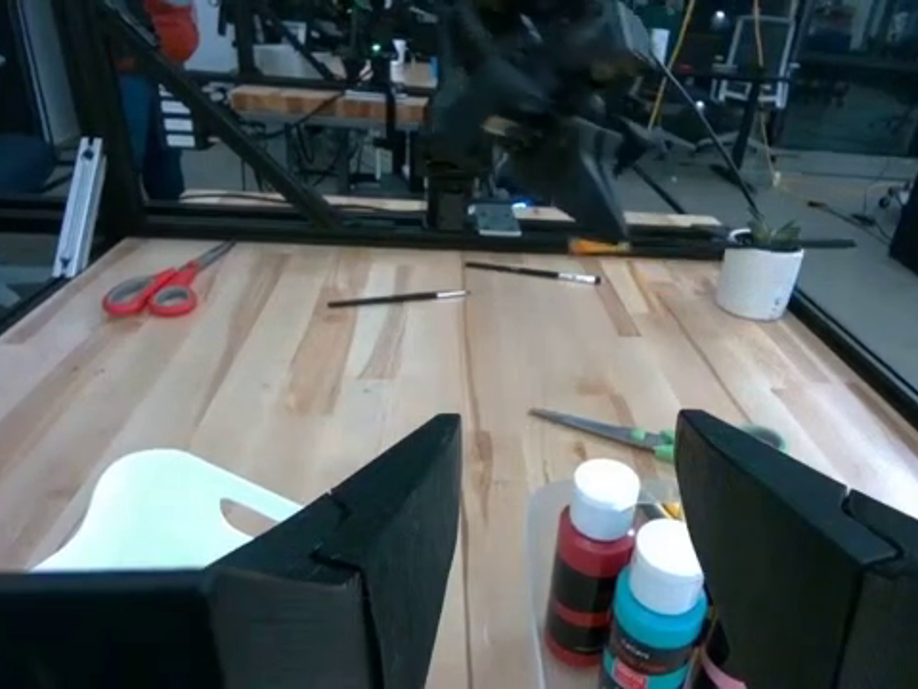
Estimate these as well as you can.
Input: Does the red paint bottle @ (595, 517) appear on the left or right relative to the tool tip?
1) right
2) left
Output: 1)
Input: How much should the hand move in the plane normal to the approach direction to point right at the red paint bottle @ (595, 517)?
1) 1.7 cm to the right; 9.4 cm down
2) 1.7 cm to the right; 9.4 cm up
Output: 1)
